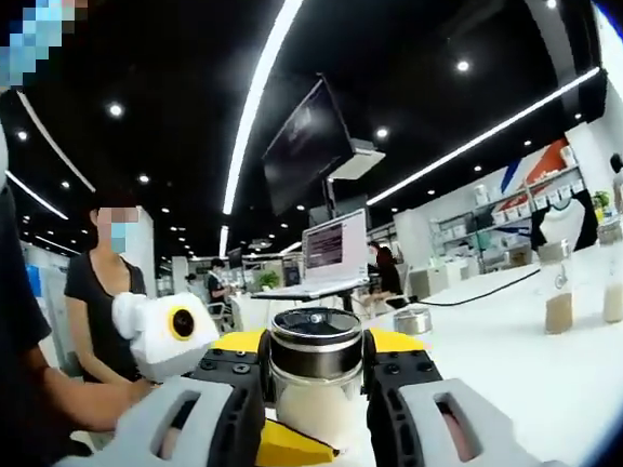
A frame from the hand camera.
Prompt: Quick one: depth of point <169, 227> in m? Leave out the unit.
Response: 5.57

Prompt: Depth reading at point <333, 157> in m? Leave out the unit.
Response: 0.71

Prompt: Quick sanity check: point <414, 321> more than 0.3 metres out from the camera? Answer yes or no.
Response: no

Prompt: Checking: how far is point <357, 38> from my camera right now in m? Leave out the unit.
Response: 1.61

